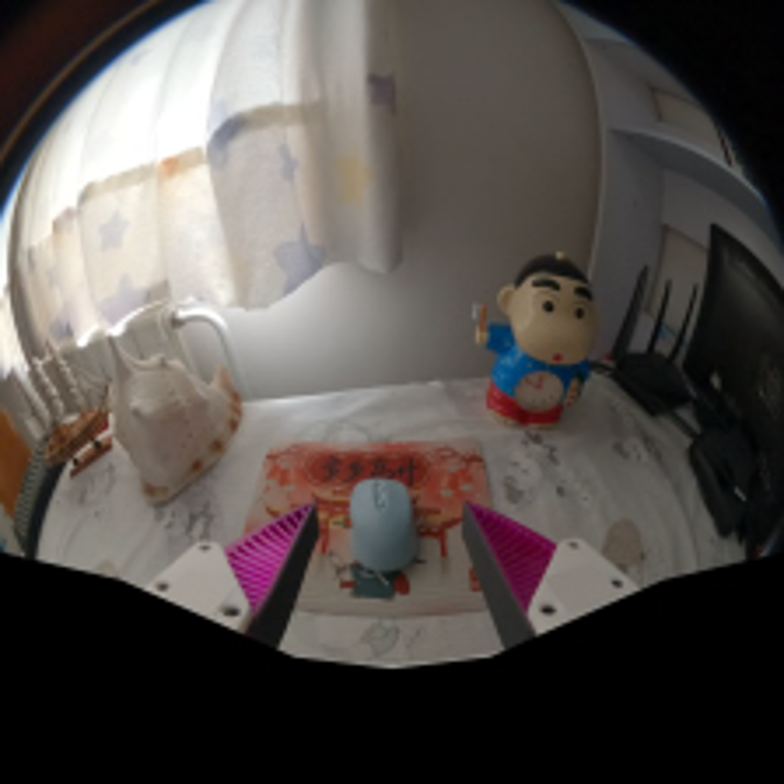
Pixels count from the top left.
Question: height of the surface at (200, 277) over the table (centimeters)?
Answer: Measured up from the table, the surface at (200, 277) is at 16.0cm.

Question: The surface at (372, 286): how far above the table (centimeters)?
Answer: Relative to the table, the height of the surface at (372, 286) is 6.7cm.

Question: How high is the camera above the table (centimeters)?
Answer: The camera is 29.0cm above the table.

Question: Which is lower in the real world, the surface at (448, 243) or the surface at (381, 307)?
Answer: Of the surface at (448, 243) and the surface at (381, 307), the surface at (381, 307) is lower.

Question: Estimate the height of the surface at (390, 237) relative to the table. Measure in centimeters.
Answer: Measured up from the table, the surface at (390, 237) is at 18.4cm.

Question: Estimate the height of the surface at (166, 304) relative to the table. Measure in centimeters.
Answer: Relative to the table, the height of the surface at (166, 304) is 10.8cm.

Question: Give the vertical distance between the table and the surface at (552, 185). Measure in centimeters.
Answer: Measured up from the table, the surface at (552, 185) is at 31.2cm.

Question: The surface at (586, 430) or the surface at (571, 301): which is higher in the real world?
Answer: Of the surface at (586, 430) and the surface at (571, 301), the surface at (571, 301) is higher.

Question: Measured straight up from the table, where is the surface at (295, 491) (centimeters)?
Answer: Relative to the table, the height of the surface at (295, 491) is 0.0cm.

